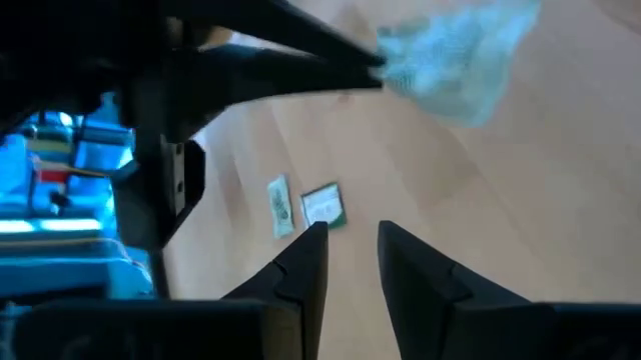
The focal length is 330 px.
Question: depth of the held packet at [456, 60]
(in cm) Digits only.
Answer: 9.7

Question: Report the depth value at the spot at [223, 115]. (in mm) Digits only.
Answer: 457

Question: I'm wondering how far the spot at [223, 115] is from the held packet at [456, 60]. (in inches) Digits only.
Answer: 16.0

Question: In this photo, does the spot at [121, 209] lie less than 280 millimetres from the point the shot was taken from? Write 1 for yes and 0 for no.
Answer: 1

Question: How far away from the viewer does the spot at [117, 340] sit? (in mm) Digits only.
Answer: 36

